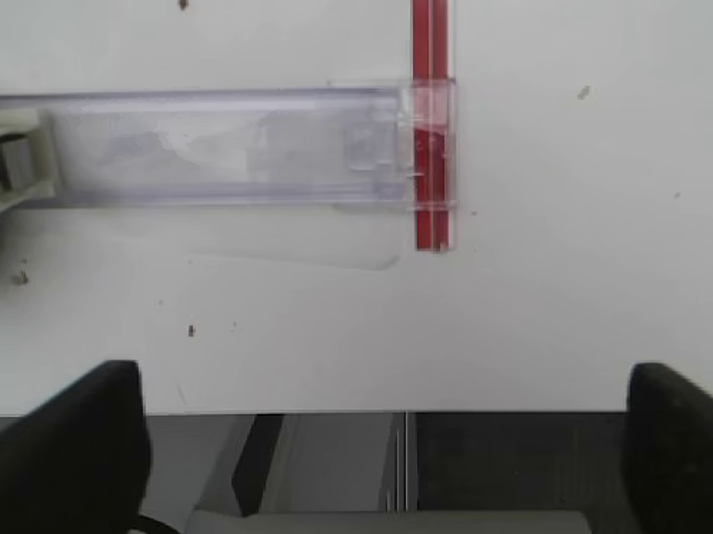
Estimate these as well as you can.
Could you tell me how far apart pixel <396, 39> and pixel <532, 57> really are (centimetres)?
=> 3.9cm or so.
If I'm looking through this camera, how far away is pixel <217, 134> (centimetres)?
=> It's about 20.8cm away.
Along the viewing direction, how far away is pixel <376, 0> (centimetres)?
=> Pixel <376, 0> sits about 19.3cm away.
